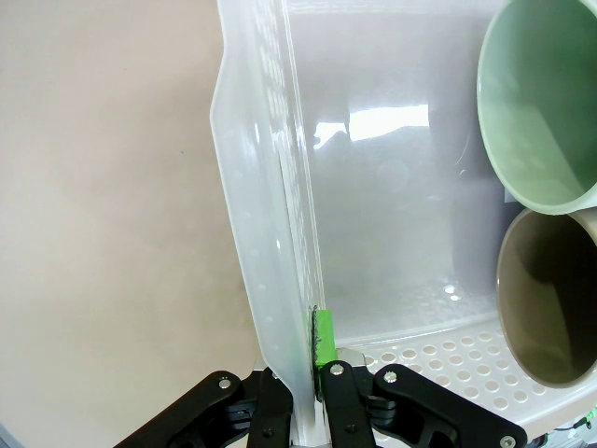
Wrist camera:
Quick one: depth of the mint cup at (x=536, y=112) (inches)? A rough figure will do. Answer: 6 inches
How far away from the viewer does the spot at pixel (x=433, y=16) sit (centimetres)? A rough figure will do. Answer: 14 centimetres
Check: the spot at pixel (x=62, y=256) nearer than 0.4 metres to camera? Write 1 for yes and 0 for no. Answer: 1
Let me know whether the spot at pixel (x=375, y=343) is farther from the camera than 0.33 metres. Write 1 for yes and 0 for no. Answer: 0
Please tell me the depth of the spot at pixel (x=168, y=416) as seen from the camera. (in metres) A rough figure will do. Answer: 0.08 metres
